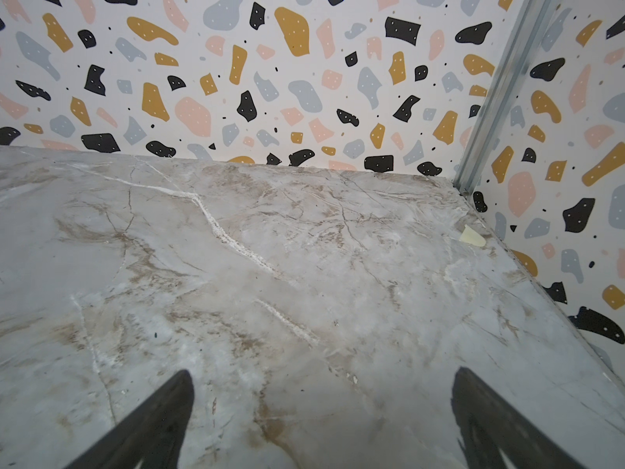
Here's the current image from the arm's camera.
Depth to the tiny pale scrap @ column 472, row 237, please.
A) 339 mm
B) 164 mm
A)
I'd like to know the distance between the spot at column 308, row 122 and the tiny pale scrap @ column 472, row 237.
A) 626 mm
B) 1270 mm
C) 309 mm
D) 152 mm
C)
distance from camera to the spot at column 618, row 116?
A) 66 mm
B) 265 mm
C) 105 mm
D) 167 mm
B)
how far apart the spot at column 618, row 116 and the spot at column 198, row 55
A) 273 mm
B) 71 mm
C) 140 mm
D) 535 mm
D)
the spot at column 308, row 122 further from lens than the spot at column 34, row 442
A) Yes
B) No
A)
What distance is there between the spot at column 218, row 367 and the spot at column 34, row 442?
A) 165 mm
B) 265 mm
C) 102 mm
C)
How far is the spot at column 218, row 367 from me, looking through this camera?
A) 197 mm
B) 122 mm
A)
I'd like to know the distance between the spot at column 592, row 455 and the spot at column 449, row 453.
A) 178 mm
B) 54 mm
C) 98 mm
C)
